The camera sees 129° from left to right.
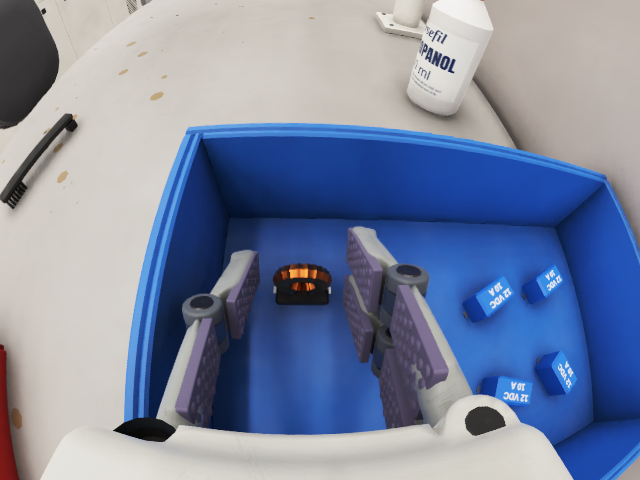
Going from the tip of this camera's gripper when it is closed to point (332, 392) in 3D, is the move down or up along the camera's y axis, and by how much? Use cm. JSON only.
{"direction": "down", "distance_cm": 6.1}

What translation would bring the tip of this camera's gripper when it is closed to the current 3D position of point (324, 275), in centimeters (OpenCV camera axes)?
(1.0, -0.3, 1.0)

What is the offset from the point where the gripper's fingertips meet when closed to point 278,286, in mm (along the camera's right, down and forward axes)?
(-13, 4, 15)

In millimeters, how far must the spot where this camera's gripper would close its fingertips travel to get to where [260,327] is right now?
44

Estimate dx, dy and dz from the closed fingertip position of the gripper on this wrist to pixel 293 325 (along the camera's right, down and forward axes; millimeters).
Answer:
(-7, 27, 24)

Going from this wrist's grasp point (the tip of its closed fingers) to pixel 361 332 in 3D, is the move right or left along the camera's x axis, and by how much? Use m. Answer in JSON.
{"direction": "right", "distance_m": 0.024}

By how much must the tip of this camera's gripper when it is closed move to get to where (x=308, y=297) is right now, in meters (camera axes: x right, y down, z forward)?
(0.002, 0.012, 0.029)

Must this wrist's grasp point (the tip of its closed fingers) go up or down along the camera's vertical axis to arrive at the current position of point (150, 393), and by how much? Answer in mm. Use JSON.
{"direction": "down", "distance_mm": 29}

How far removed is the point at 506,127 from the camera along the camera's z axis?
0.283 meters

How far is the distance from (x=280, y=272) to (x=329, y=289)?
1.52 inches

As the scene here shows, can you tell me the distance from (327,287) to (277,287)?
2.6 centimetres

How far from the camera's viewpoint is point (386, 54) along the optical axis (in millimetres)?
323

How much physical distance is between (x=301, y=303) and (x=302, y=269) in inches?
1.22

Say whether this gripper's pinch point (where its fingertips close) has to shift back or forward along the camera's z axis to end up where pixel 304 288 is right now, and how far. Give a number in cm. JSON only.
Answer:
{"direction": "forward", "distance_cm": 2.3}

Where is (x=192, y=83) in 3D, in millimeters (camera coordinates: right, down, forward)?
(-145, -178, 267)

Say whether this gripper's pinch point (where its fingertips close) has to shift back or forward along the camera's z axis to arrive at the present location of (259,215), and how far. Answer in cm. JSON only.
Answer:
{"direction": "forward", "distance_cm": 5.4}

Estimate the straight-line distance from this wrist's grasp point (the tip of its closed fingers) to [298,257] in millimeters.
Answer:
45

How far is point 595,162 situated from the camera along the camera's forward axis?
158 millimetres

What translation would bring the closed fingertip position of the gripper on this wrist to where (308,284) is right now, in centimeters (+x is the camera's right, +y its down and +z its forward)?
(0.2, 0.4, 2.3)

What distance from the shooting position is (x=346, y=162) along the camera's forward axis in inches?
5.54
